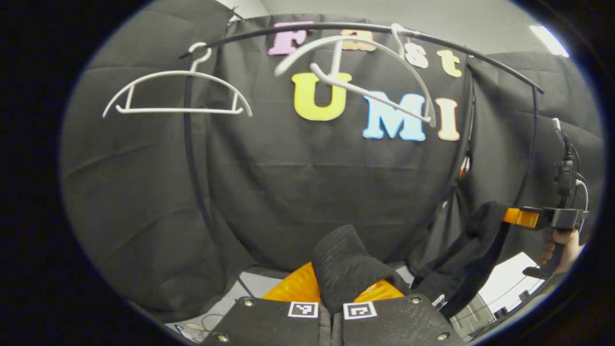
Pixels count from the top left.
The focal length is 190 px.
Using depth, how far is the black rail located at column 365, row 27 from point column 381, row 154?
~52.1 cm

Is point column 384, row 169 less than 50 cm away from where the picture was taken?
No

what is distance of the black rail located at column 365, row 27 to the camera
~21.7 cm

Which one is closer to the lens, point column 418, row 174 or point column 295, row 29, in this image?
Point column 295, row 29

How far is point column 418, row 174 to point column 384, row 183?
~15.6 cm

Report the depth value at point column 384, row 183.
~68.7 cm

